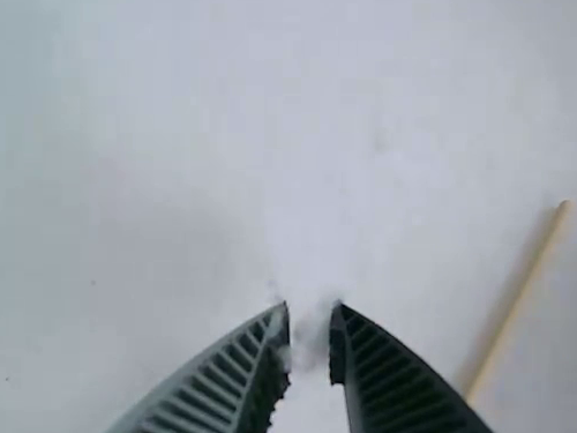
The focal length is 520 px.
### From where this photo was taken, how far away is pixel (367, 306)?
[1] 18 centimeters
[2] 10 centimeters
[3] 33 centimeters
[1]

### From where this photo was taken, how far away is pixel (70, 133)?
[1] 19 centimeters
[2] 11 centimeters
[1]

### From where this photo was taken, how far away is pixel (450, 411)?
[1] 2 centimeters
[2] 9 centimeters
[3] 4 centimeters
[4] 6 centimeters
[2]

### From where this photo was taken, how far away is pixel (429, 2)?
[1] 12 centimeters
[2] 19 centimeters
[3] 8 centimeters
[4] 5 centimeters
[2]

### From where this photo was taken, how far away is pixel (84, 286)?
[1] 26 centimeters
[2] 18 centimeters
[2]

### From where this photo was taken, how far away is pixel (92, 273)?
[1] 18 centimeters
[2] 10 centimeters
[1]

